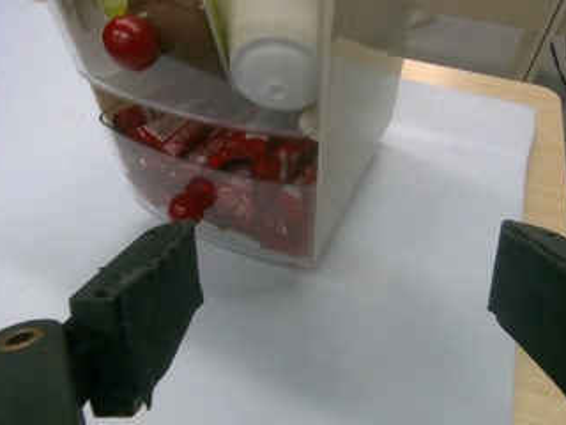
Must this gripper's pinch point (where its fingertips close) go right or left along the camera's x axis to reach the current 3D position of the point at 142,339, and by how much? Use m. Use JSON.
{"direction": "left", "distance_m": 0.042}

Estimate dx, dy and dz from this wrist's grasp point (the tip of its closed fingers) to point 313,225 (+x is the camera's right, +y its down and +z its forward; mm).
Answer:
(-1, 0, 77)

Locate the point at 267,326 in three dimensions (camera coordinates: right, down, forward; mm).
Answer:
(-8, 61, 208)

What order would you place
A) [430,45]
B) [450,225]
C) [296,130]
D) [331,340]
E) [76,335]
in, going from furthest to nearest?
[430,45]
[450,225]
[331,340]
[296,130]
[76,335]

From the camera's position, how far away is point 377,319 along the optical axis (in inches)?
8.22

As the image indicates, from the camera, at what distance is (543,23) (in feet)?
4.240

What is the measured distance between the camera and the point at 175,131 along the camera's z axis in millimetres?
206

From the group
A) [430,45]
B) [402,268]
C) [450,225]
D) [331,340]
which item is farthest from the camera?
[430,45]

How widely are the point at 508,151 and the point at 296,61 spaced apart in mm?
253

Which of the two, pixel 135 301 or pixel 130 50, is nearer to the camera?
pixel 135 301

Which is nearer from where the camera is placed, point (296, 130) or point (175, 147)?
point (296, 130)

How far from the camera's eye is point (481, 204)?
0.265 meters

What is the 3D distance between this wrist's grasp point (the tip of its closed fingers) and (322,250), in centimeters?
13.1

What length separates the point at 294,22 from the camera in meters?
0.124

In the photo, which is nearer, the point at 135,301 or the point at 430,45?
the point at 135,301

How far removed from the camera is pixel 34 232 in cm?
25.8

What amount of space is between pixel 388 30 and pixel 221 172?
0.377 feet

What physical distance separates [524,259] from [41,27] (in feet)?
1.870

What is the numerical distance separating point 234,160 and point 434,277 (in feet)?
0.447

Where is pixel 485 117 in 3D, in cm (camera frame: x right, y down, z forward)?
(18.6, -8.7, 34.0)

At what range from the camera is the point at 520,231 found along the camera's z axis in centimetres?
8.0

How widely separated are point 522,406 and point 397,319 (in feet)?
0.252

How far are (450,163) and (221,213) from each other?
0.624ft

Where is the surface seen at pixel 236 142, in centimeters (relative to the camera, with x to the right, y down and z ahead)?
(-2.2, -3.3, 18.6)

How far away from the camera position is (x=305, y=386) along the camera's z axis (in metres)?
0.186

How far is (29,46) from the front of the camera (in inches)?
17.30

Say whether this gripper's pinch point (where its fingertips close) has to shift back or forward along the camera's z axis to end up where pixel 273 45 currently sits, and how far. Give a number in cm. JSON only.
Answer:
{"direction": "forward", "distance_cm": 1.8}
